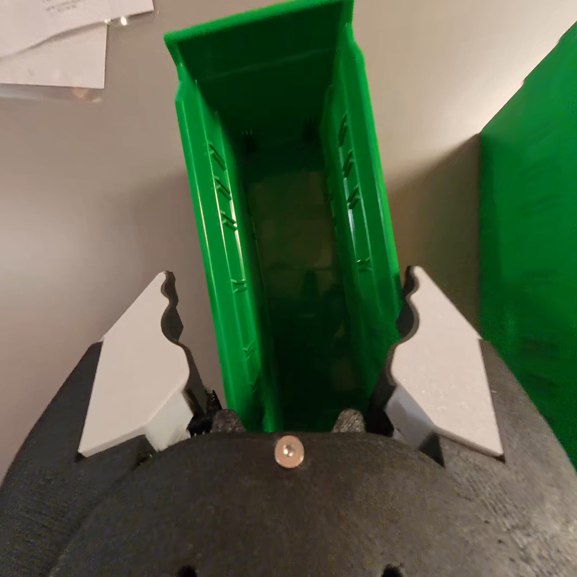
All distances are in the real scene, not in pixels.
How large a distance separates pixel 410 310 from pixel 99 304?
0.289 m

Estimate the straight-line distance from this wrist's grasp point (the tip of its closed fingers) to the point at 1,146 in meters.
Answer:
0.344

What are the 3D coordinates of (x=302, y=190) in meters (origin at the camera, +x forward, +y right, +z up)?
(0.227, 0.013, 0.092)

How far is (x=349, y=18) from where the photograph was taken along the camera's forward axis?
13.0cm

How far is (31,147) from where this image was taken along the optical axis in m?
0.251

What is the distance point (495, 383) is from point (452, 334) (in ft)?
0.062

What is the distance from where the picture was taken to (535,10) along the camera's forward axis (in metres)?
0.210

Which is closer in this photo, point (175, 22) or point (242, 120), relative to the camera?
point (242, 120)

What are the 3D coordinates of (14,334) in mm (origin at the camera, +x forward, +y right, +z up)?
(259, -293, -49)

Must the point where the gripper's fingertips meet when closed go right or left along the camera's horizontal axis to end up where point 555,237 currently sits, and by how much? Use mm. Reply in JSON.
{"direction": "right", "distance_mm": 159}

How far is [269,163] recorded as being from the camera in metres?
0.228

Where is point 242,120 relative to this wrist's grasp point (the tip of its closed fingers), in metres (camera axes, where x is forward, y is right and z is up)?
(0.038, -0.037, 0.116)

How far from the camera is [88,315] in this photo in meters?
0.252

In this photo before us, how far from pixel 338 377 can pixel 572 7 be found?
14.95 inches

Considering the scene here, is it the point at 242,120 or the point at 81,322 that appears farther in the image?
the point at 81,322

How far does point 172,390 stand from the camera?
2.60 inches

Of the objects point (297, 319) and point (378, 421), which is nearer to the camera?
point (378, 421)

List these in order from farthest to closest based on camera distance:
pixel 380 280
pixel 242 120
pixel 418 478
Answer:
pixel 242 120, pixel 380 280, pixel 418 478

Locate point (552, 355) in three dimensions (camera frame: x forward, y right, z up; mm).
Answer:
(147, 161, -41)

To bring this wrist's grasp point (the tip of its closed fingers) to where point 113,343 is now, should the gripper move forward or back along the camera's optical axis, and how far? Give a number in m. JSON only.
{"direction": "back", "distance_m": 0.071}

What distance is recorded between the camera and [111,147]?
0.244 meters

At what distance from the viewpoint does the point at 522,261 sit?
0.169m

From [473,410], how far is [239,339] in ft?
0.390

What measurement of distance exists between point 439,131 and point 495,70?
6.9 centimetres

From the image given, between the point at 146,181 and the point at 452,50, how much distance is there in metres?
0.309

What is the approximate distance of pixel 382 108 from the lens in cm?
22.3

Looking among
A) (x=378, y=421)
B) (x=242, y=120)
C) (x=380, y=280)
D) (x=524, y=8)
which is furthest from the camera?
(x=524, y=8)
